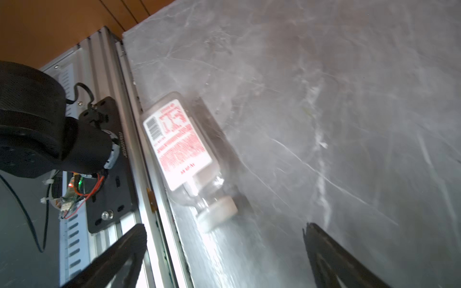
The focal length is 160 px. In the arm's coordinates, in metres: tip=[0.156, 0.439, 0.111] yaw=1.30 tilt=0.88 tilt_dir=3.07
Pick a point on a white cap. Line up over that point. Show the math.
White cap: at (221, 210)
Going straight down, the gripper lands at: (243, 221)
Offset right in the picture ≈ -0.014 m
Offset up in the picture ≈ 0.011 m
Picture right, in the arm's axes = (cos(yaw), sin(yaw)) = (cos(1.30), sin(1.30)) = (0.267, 0.964)
Picture up, in the arm's axes = (-sin(yaw), cos(yaw)) = (-0.964, 0.267)
Move = offset right × picture right + offset up × picture up = -0.014 × (0.267, 0.964) + 0.011 × (-0.964, 0.267) = (-0.014, -0.011) m
Target = tip + move = (0.156, 0.439) + (-0.014, -0.011) = (0.142, 0.428) m
Length of the move = √((-0.014)² + (-0.011)²) = 0.018 m
Already lined up (within 0.02 m)? 0.018 < 0.02, so yes
